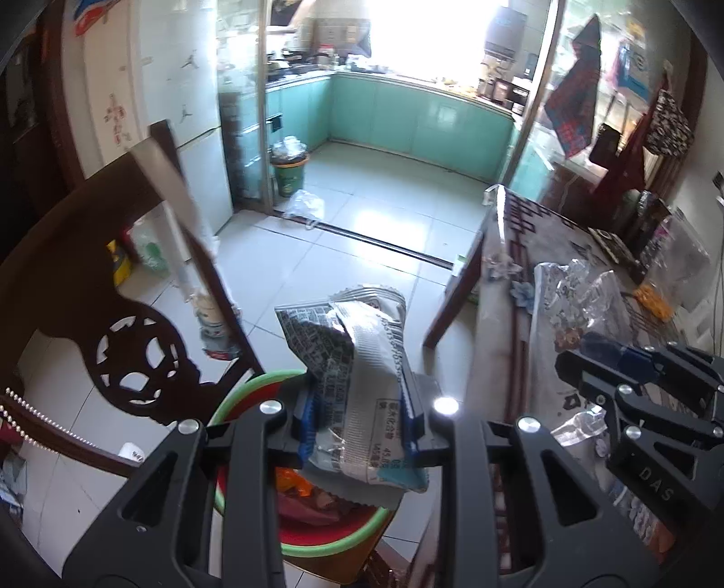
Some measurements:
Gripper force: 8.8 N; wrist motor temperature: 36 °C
Input: Find the distance between the spot at (358, 385) and the camera. I need it in feet.
Output: 0.3
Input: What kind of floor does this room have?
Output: The floor is covered in pale, shiny tiles.
Input: Which is nearest the camera out of point (438, 78) and point (235, 298)?
Output: point (235, 298)
Input: Length of the straight line joining the floor at (362, 235) and the spot at (358, 385)? I need it in feet.
Output: 5.1
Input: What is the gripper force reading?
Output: 8.8 N
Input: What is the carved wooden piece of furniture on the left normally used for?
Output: It is a chair, normally used for sitting on.
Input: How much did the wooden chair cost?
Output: Can't tell from the photo.
Input: How far back from the lens is the floor at (362, 235)? I need it in feet.
Output: 5.3
